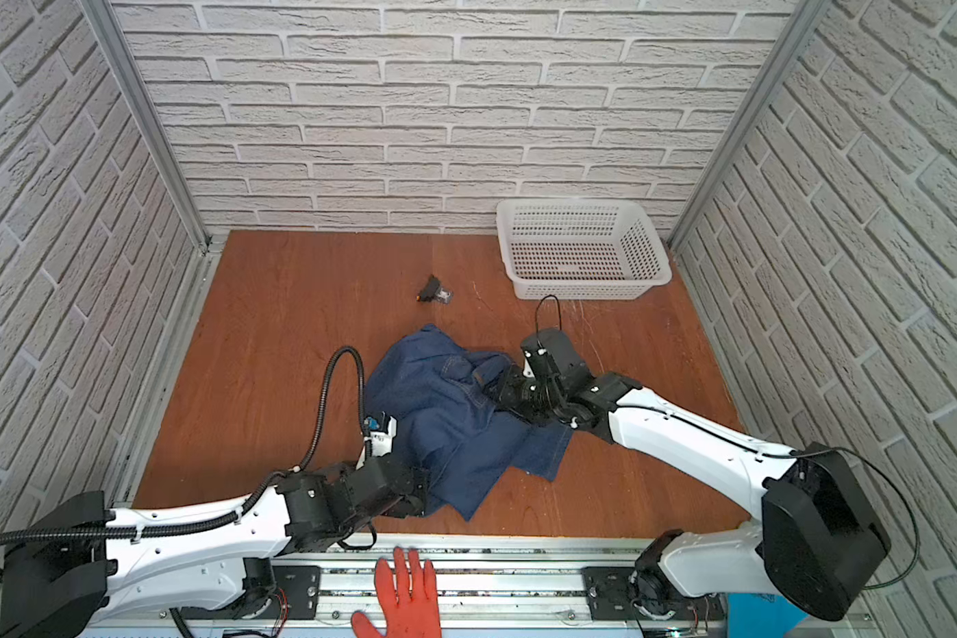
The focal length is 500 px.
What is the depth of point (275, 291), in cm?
114.6
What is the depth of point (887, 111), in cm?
71.6
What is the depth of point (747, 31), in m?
0.899
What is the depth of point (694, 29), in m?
0.897
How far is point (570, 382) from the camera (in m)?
0.670
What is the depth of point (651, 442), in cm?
56.8
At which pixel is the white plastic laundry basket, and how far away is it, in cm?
(603, 250), 123.3 cm
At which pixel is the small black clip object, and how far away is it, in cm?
(431, 291), 111.9 cm
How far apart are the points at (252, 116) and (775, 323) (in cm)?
110.3
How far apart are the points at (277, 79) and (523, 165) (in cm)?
55.1
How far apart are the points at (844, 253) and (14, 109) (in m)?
1.247
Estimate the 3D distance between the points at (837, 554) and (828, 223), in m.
0.608
